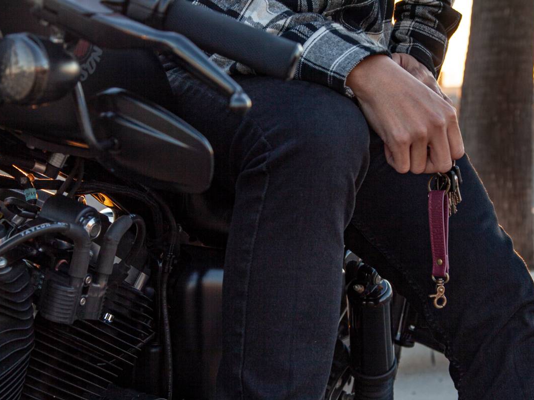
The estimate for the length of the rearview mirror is 0.12 meters.
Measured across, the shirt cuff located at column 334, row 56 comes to 0.09 meters.
